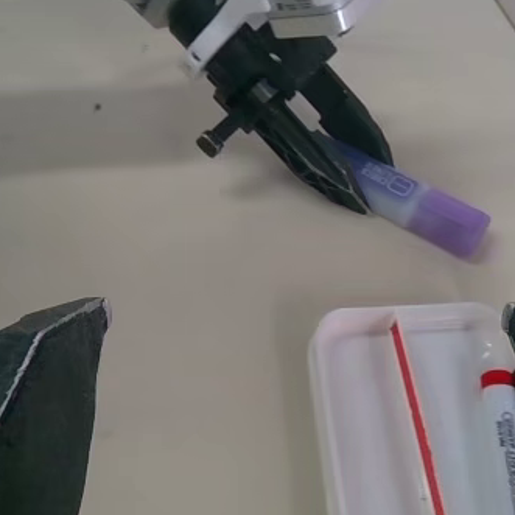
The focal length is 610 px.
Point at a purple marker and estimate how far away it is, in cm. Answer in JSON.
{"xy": [405, 201], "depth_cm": 30.4}
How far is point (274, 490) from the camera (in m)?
0.231
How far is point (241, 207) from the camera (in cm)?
31.6
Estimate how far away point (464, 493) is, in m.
0.233
